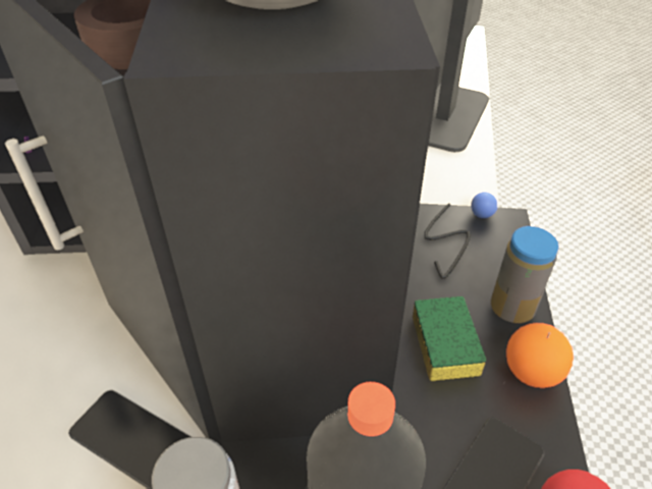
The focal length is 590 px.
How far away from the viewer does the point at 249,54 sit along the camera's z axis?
0.38 m

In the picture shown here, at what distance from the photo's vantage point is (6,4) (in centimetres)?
46.0

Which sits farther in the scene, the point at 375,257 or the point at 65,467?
the point at 65,467

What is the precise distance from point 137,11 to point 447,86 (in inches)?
22.60

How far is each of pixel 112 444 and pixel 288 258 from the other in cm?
36.9

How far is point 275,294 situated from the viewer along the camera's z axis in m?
0.51

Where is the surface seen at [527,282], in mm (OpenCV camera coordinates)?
(255, 48, 748)

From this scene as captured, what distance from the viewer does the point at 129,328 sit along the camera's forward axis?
0.77 meters

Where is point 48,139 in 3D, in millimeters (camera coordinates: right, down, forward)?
(-275, -105, 593)

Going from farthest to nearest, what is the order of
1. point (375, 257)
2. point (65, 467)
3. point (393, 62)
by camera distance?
point (65, 467), point (375, 257), point (393, 62)

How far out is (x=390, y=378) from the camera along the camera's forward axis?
0.62 meters

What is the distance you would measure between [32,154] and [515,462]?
74.1 cm

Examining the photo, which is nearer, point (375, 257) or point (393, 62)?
point (393, 62)

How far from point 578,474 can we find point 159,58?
54.8 cm

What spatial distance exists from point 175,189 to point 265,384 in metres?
0.27

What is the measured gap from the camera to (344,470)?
402 mm

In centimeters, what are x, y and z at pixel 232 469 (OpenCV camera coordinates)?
(-8.4, 20.2, 53.5)

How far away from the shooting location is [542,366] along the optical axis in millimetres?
696

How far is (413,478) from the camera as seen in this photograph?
415 mm

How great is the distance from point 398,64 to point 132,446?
53.6cm

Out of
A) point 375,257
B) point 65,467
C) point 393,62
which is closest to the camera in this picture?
point 393,62

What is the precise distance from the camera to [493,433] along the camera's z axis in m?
0.69
